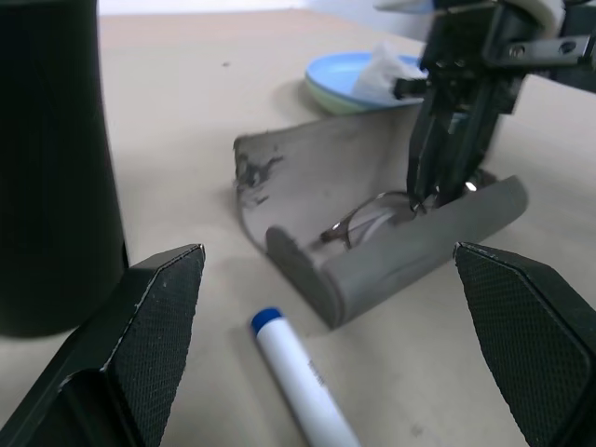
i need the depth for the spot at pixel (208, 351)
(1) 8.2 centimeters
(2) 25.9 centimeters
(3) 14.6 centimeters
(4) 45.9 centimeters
(3) 14.6 centimeters
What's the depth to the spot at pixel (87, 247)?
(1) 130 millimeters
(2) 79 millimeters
(1) 130 millimeters
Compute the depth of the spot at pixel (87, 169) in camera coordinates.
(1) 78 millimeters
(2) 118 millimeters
(2) 118 millimeters
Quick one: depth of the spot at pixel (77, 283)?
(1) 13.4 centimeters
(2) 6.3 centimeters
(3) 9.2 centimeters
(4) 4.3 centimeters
(1) 13.4 centimeters
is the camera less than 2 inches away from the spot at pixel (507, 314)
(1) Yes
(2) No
(2) No
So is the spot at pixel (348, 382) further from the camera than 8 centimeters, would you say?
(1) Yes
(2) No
(1) Yes
